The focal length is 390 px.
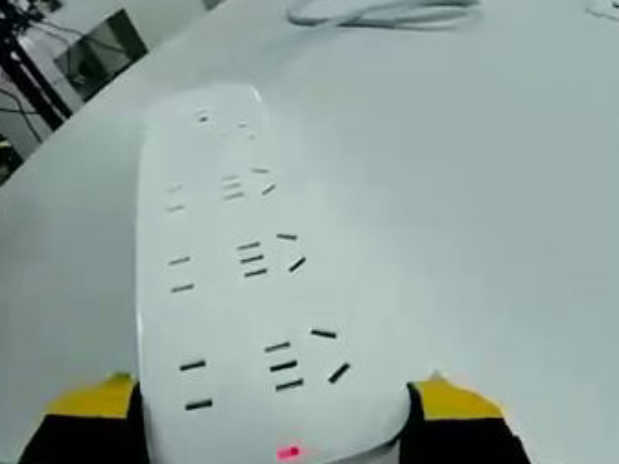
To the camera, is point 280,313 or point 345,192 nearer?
point 280,313

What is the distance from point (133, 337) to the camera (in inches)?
6.88

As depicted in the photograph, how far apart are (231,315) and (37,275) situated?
21.1 centimetres

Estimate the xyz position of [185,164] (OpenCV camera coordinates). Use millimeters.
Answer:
(-52, -28, 156)

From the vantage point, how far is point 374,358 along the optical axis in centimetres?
9.6

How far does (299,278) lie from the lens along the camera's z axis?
114 mm

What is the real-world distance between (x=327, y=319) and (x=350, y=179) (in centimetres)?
10.7

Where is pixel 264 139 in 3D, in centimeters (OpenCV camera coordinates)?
(-1.9, -4.0, 16.4)

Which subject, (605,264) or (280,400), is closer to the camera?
(280,400)

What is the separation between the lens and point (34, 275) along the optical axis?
23.0cm

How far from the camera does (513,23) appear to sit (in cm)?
24.9

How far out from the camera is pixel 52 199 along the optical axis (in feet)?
0.933

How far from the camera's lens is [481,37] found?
0.810 feet

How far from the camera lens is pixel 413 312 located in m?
0.147

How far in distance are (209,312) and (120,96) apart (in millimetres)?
360

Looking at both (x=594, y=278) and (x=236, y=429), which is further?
(x=594, y=278)

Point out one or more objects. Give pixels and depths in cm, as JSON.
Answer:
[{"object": "worktop", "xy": [573, 223], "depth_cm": 14.4}, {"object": "power strip", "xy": [240, 278], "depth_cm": 11.4}]
